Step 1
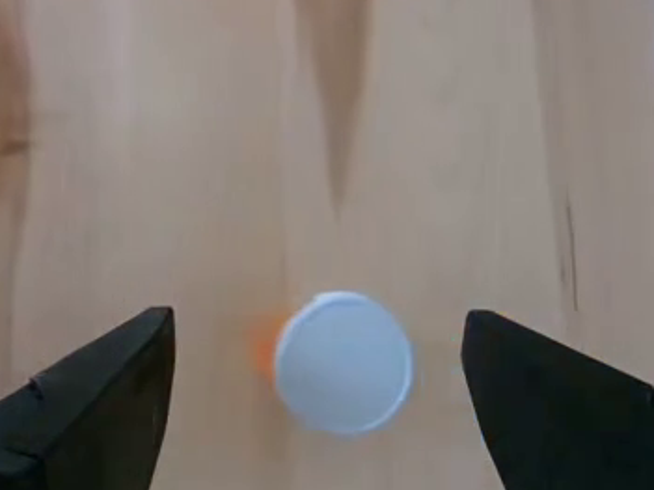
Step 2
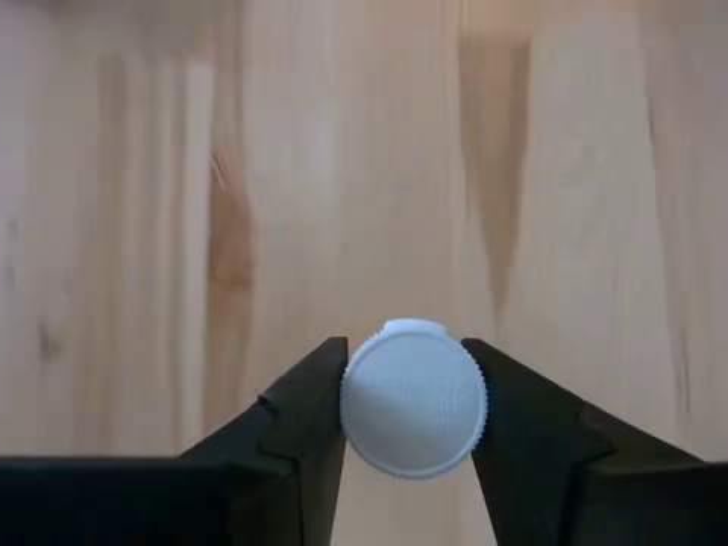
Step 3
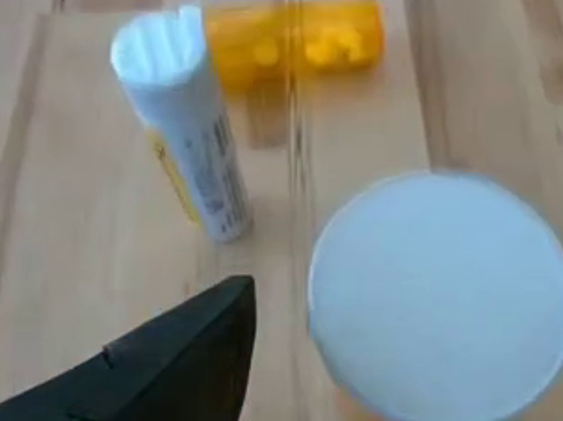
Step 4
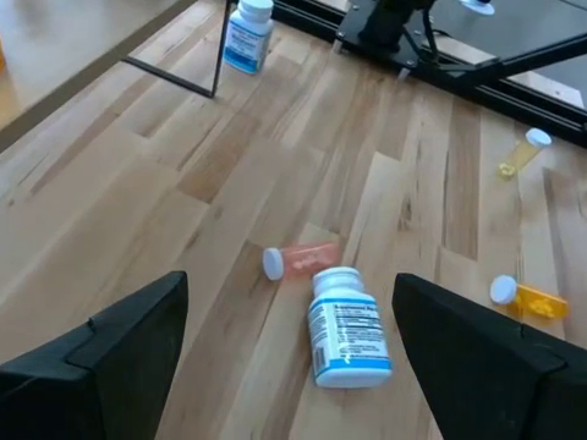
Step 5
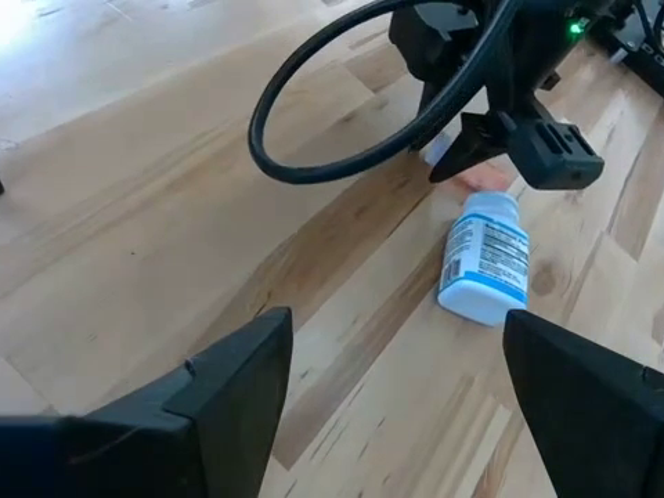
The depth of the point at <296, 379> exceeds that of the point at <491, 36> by 3.8 cm.
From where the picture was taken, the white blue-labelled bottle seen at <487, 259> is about 26.8 cm away.
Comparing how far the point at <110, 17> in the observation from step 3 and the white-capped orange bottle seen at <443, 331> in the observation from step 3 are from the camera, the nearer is the white-capped orange bottle seen at <443, 331> in the observation from step 3.
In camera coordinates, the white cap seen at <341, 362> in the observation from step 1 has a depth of 11.6 cm.
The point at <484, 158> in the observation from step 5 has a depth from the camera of 28.3 cm.
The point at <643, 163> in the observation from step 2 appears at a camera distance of 20.0 cm.
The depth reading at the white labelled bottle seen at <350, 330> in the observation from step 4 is 28.5 cm.
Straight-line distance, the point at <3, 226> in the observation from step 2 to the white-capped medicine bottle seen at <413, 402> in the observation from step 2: 15.4 cm.
